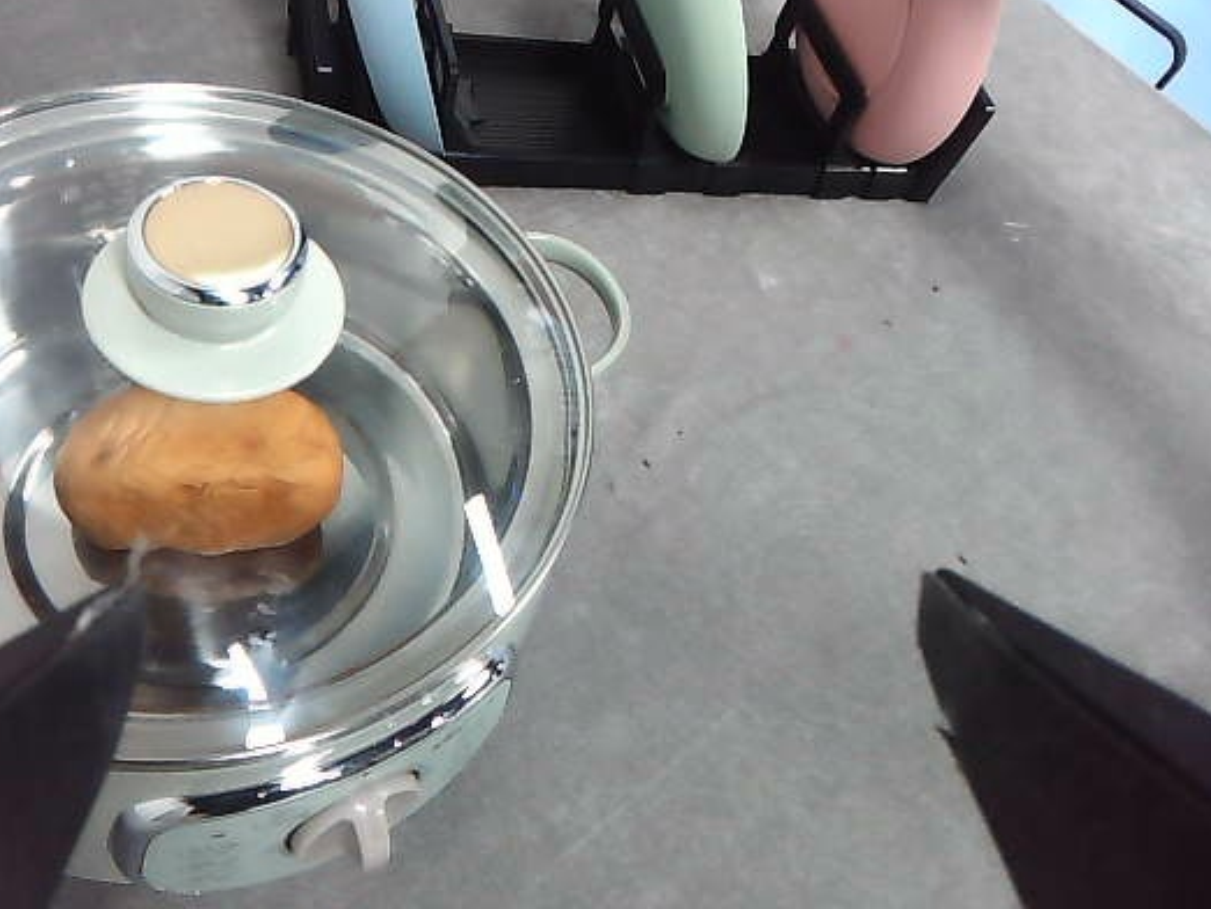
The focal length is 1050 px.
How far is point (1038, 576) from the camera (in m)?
0.532
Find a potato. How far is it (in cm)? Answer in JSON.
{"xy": [200, 478], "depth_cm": 34.8}
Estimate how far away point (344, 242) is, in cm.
41.8
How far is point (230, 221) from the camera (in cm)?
28.8
